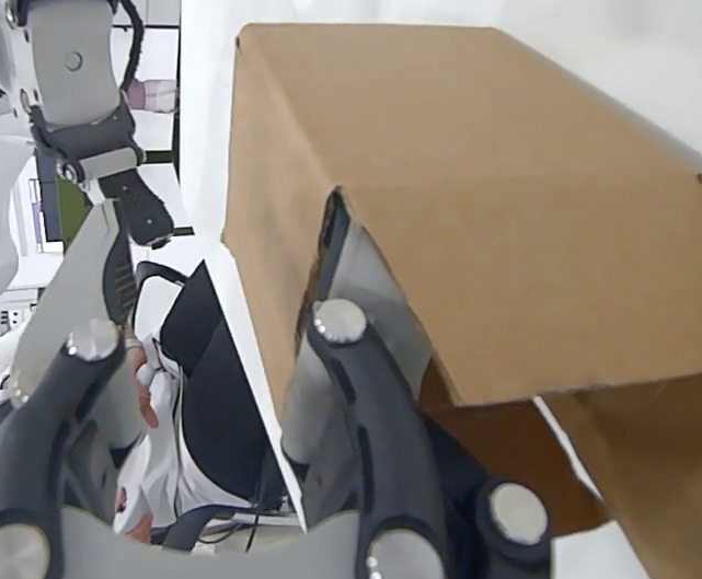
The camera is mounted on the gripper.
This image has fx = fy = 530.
The camera sees the spot at pixel (x=13, y=484) at a depth of 6 cm.
In the depth comparison of the spot at pixel (x=114, y=443) and the spot at pixel (x=547, y=94), the closer one is the spot at pixel (x=114, y=443).
Comparing the spot at pixel (x=34, y=361) with the spot at pixel (x=82, y=138), the nearer to the camera is the spot at pixel (x=34, y=361).
In this image, the depth of the spot at pixel (x=465, y=390) is roughly 8 cm.
